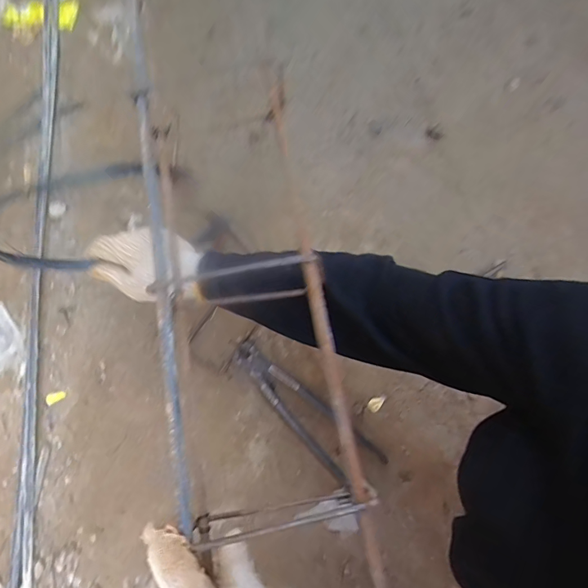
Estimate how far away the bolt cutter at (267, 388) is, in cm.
53.4
